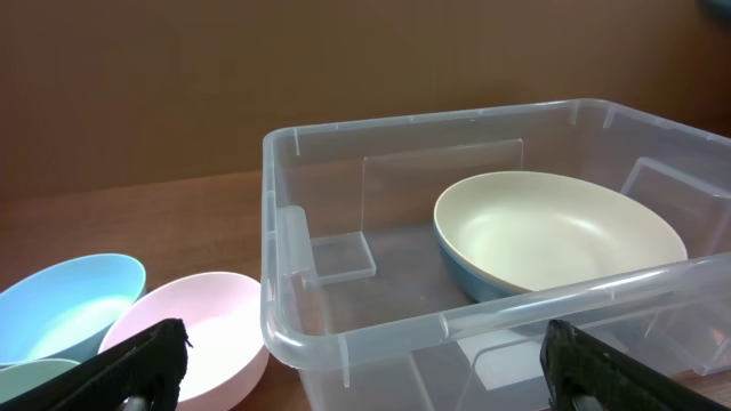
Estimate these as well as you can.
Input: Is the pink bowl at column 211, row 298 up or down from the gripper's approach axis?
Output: down
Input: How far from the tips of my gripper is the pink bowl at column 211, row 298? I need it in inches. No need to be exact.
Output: 10 inches
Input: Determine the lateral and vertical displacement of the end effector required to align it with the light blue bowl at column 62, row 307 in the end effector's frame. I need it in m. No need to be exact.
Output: left by 0.28 metres, down by 0.16 metres
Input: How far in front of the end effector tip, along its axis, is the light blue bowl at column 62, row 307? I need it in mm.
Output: 186 millimetres
